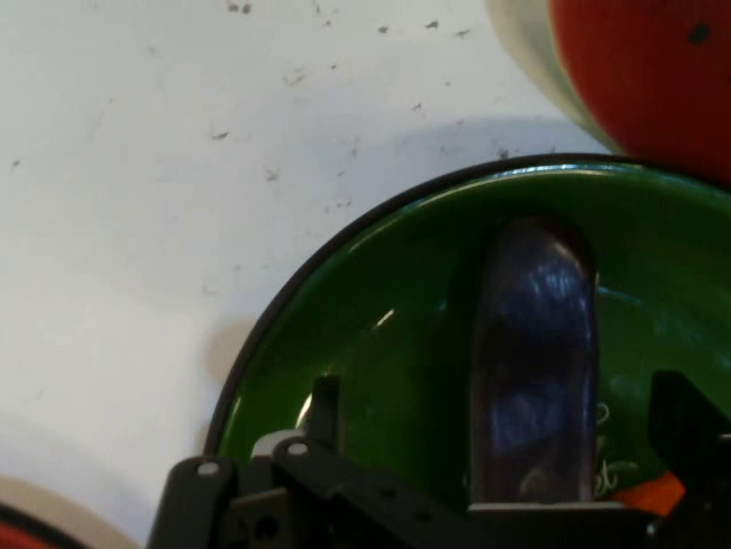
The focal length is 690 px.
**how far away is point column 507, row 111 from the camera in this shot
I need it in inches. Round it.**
10 inches

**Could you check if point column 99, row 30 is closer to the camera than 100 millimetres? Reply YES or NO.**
NO

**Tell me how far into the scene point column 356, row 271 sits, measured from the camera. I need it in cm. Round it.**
22 centimetres

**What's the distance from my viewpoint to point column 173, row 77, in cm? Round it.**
26 centimetres

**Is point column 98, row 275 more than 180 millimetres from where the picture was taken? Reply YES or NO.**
YES

